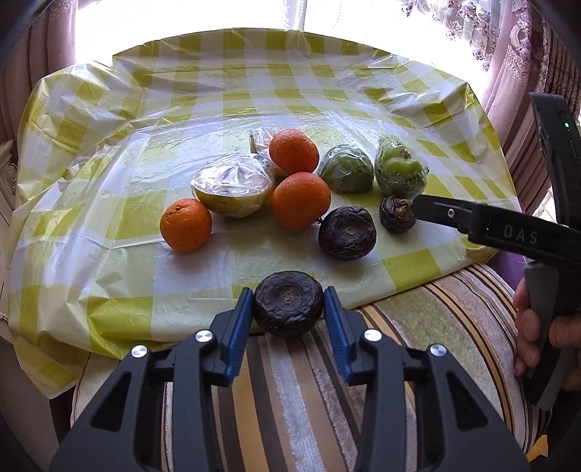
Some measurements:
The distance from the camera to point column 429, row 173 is 264 mm.
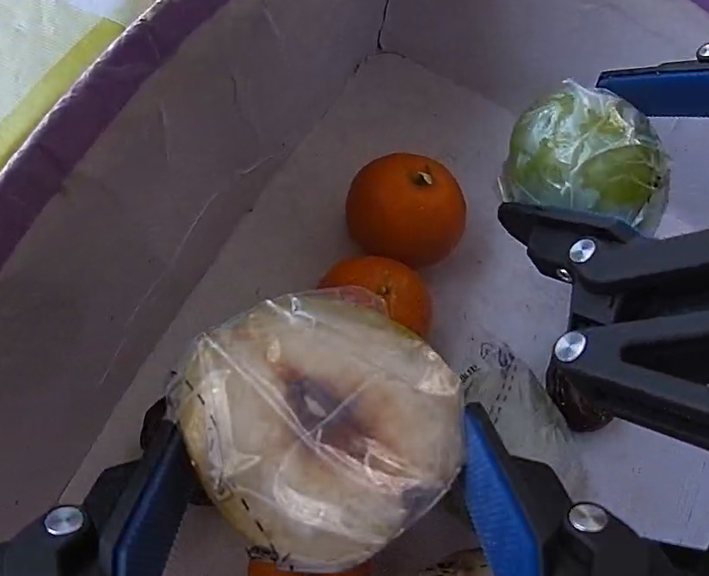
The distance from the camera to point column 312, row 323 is 119 mm.
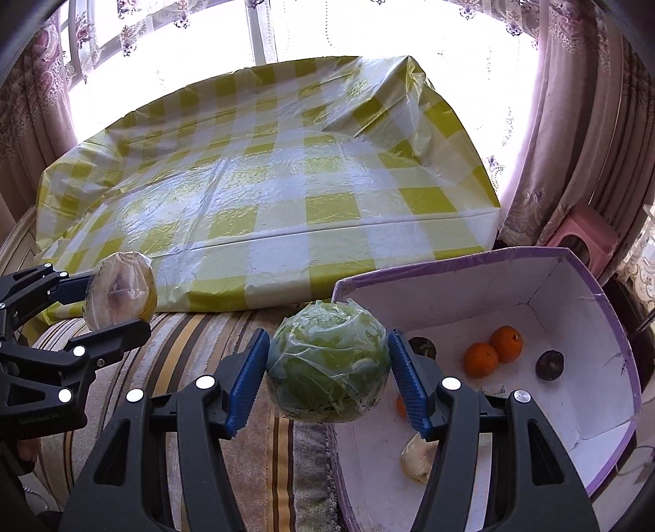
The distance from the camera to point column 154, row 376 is 137 mm.
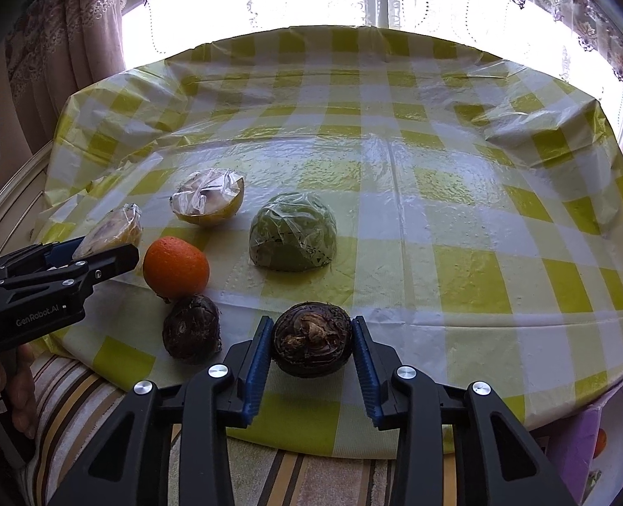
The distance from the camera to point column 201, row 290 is 144 mm.
